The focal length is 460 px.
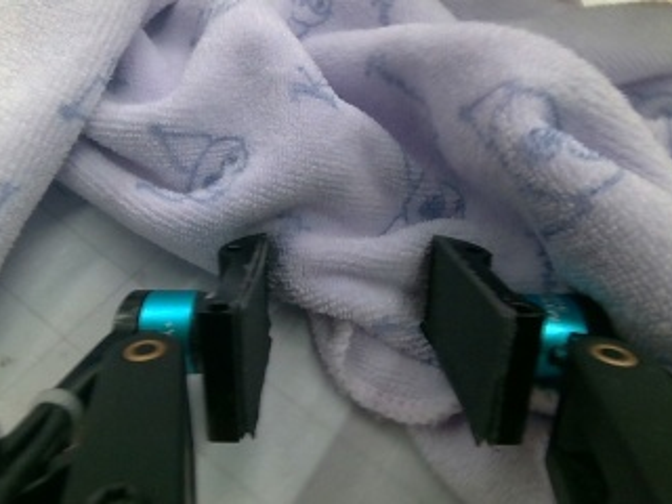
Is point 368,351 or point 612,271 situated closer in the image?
point 612,271

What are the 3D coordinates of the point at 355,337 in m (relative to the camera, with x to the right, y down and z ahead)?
(0.004, 0.019, 0.103)

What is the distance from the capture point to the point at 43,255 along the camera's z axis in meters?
0.103

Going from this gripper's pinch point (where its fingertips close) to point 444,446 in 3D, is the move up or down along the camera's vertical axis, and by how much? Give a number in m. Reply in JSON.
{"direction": "down", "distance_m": 0.036}

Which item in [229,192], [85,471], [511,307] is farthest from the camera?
[229,192]

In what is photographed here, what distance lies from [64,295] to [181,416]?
6.2 centimetres

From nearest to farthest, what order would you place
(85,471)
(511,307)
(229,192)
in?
(85,471)
(511,307)
(229,192)

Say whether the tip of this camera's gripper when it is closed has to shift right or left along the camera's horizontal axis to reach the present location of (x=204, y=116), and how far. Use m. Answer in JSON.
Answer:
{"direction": "left", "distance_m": 0.031}

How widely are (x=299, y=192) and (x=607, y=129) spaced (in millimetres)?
55

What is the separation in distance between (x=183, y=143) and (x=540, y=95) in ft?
0.236

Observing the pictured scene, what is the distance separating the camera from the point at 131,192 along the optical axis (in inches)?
3.92

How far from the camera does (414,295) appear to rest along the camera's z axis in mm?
96

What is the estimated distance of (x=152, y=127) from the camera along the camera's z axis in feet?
0.309

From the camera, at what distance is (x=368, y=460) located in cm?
9.8

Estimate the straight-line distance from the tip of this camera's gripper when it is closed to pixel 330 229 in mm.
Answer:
19

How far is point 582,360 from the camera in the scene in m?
0.069

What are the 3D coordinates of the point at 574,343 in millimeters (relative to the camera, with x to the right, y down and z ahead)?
(37, 14, 73)

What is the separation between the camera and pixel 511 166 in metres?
0.080

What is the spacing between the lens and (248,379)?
0.239 feet

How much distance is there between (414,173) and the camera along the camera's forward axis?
93 millimetres

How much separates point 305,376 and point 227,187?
0.046m

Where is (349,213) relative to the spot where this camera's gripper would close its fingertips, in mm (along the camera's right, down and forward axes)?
(1, -16, -7)

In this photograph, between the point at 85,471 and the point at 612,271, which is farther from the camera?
the point at 612,271

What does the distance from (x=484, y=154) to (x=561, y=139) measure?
1.2cm

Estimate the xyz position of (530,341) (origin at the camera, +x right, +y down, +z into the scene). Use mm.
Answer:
(29, 13, 70)

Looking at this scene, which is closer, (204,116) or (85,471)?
(85,471)

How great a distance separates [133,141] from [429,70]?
6.4 cm
